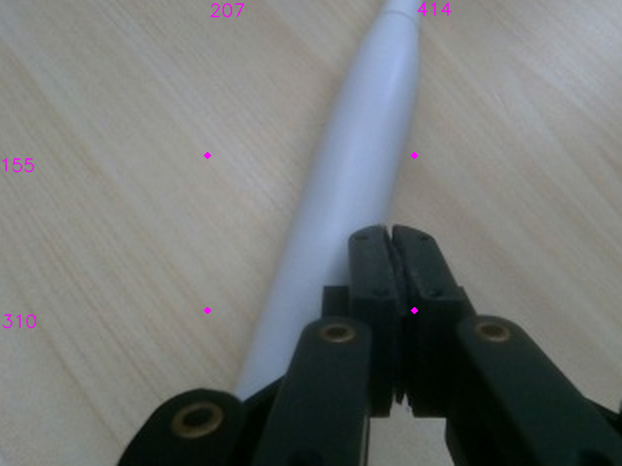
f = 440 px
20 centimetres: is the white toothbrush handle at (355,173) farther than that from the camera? no
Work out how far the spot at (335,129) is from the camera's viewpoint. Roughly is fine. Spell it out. fourteen centimetres
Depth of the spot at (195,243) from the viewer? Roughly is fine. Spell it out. thirteen centimetres
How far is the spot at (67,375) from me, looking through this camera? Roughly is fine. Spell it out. twelve centimetres
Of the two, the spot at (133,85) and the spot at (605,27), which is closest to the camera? the spot at (133,85)
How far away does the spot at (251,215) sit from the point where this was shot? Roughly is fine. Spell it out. fourteen centimetres
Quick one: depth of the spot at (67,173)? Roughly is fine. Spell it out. thirteen centimetres
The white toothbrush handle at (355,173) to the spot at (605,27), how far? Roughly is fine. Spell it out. sixteen centimetres
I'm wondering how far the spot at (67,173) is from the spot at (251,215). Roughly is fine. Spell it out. five centimetres
